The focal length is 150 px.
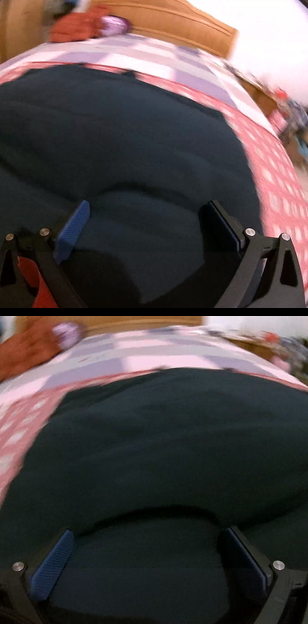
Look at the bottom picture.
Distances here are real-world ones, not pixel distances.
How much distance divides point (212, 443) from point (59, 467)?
0.164m

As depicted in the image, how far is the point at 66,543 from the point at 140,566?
0.192 feet

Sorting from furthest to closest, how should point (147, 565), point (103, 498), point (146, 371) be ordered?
point (146, 371)
point (103, 498)
point (147, 565)

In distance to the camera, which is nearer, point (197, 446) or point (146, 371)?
point (197, 446)

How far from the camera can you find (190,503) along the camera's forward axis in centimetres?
12.1

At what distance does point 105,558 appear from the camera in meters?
0.092

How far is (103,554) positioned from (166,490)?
0.233 ft

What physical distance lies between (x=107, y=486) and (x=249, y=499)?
0.132 metres

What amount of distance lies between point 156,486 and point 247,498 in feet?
0.284

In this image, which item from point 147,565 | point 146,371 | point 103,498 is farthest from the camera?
point 146,371

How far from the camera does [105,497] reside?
125mm

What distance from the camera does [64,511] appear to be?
0.119m

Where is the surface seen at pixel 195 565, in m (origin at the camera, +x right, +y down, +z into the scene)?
(0.030, 0.065, 0.089)

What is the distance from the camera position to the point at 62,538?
0.089 metres

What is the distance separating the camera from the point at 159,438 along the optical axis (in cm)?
15.4

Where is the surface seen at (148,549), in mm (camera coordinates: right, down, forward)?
(-3, 56, 97)

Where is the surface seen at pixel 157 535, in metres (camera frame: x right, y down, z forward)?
(0.003, 0.049, 0.106)

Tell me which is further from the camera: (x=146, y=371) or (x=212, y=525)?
(x=146, y=371)

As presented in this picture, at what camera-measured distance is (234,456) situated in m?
0.140

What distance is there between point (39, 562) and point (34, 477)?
11.1 centimetres

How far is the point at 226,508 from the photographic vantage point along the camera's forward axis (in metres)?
0.120

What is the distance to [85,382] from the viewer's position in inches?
13.03
